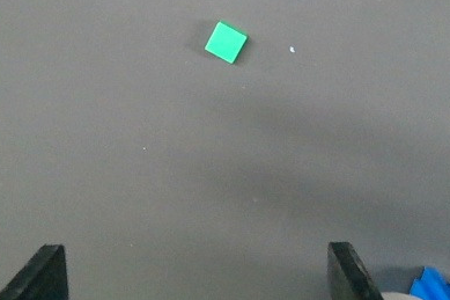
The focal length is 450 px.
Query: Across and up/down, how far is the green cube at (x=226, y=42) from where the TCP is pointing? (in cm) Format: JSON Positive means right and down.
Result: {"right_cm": 0.9, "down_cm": -10.1}
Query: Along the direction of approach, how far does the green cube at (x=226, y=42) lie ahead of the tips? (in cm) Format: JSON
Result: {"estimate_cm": 36.5}
